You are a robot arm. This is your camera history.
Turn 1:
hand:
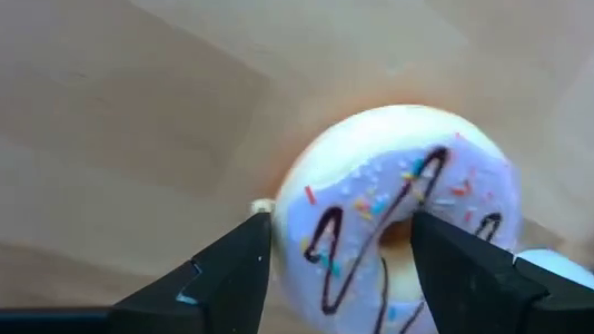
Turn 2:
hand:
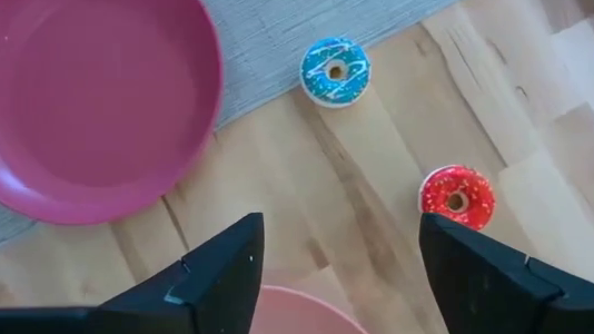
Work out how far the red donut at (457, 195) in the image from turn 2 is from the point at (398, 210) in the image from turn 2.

approximately 4.3 centimetres

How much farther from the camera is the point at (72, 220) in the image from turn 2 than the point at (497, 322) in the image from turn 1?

18.3 centimetres

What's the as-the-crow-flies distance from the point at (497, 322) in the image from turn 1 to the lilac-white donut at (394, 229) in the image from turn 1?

approximately 4.2 centimetres

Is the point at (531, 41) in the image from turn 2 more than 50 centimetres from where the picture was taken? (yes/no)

no

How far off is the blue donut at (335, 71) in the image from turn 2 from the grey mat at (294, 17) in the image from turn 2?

approximately 6.1 centimetres

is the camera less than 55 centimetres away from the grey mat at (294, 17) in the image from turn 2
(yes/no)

yes

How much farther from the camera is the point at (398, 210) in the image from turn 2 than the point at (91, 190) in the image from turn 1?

14.7 centimetres

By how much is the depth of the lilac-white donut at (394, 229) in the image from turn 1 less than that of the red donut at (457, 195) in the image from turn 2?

12.3 centimetres

